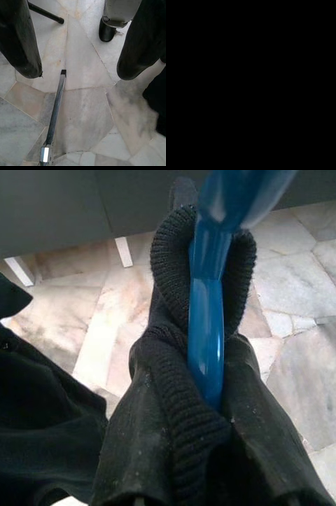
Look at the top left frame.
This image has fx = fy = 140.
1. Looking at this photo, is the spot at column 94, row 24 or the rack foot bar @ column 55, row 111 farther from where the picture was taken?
the spot at column 94, row 24
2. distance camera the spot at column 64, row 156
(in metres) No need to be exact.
0.67 m
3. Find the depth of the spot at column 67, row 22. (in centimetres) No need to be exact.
61 cm
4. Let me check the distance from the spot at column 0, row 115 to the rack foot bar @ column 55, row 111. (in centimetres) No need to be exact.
40 cm
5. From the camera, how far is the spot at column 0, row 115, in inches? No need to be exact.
26 in
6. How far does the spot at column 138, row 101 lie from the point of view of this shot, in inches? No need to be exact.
25 in
